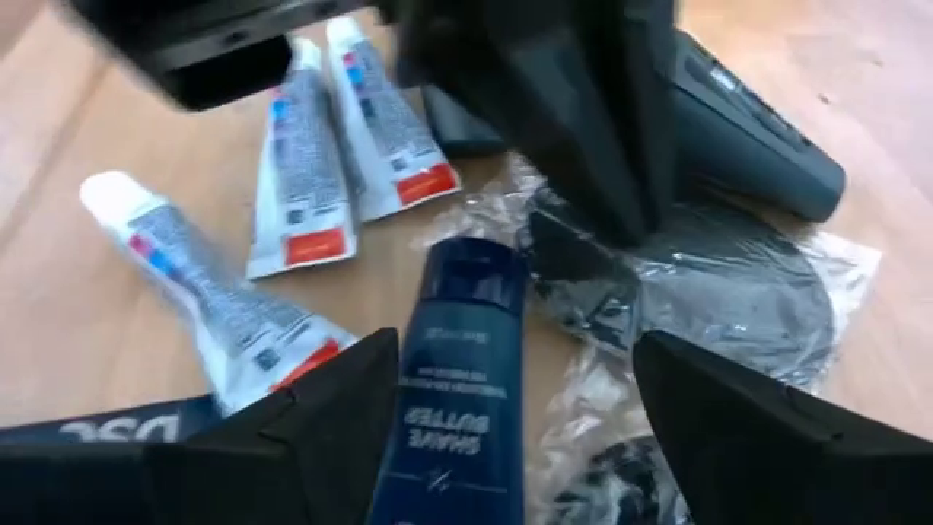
Measured at the fingertips, my distance to the shave-butter tube located at (449,382) is 1.7 centimeters.
